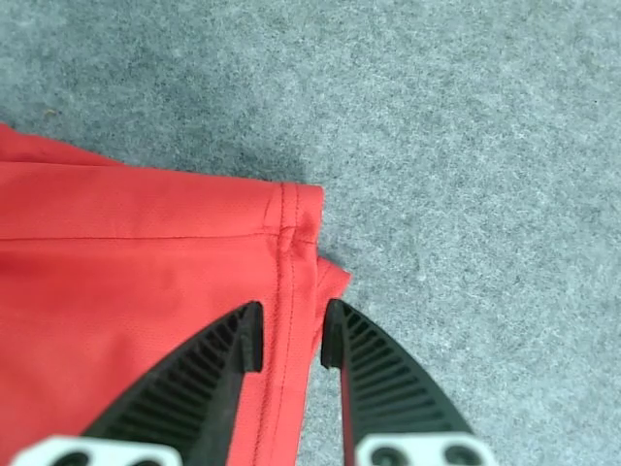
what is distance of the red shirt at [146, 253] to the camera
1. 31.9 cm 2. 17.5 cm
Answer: 2.
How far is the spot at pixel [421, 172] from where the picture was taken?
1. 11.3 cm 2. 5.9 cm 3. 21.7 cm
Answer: 3.
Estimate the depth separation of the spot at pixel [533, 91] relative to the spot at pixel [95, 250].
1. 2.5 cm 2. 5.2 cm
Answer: 2.
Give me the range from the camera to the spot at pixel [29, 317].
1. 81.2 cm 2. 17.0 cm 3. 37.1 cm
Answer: 2.
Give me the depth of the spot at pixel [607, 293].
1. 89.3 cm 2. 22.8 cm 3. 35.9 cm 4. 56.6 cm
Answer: 2.
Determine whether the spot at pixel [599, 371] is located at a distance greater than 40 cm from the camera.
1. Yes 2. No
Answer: 2.
